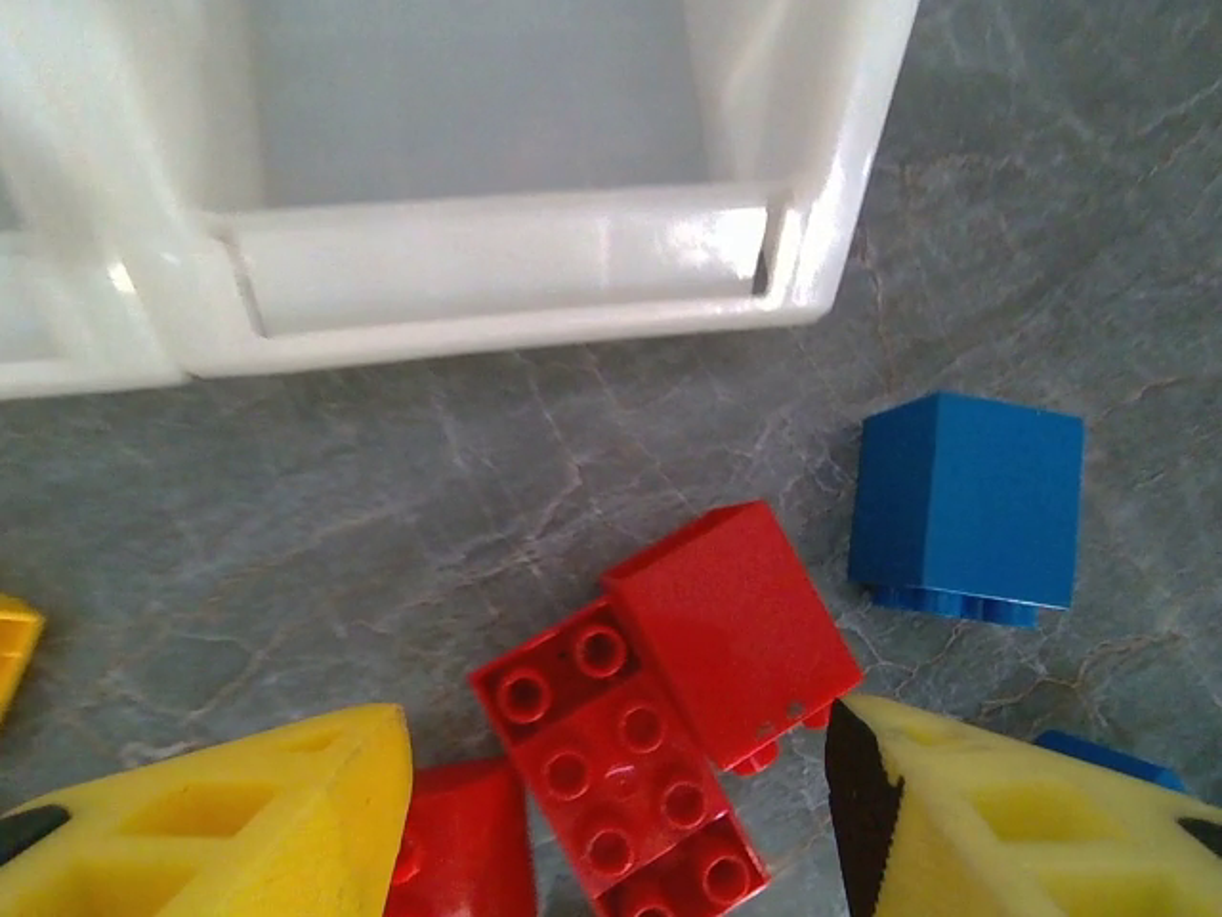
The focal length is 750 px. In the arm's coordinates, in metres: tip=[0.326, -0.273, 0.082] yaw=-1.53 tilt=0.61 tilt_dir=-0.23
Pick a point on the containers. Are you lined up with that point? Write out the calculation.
Containers: at (499, 260)
Going straight down, the gripper lands at: (565, 679)
Gap right in the image ≈ -0.014 m
Gap up in the image ≈ 0.074 m
Image right, in the arm's axes = (cos(yaw), sin(yaw)) = (cos(-1.53), sin(-1.53)) = (0.041, -0.999)
Image up, in the arm's axes = (-sin(yaw), cos(yaw)) = (0.999, 0.041)
Move = gap right · image right + gap up · image up = -0.014 · (0.041, -0.999) + 0.074 · (0.999, 0.041) = (0.073, 0.017) m
Target = tip + move = (0.326, -0.273) + (0.073, 0.017) = (0.399, -0.256) m
Distance to move = √(0.073² + 0.017²) = 0.075 m
Lined up (within 0.02 m)? 0.075 ≥ 0.02, so no
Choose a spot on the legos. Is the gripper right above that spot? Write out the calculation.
Legos: at (621, 755)
Going straight down, the gripper lands at: (565, 679)
Gap right in the image ≈ 0.010 m
Gap up in the image ≈ -0.013 m
Image right, in the arm's axes = (cos(yaw), sin(yaw)) = (cos(-1.53), sin(-1.53)) = (0.041, -0.999)
Image up, in the arm's axes = (-sin(yaw), cos(yaw)) = (0.999, 0.041)
Move = gap right · image right + gap up · image up = 0.010 · (0.041, -0.999) + (-0.013) · (0.999, 0.041) = (-0.013, -0.011) m
Target = tip + move = (0.326, -0.273) + (-0.013, -0.011) = (0.313, -0.284) m
Distance to move = √((-0.013)² + (-0.011)²) = 0.017 m
Lined up (within 0.02 m)? 0.017 < 0.02, so yes
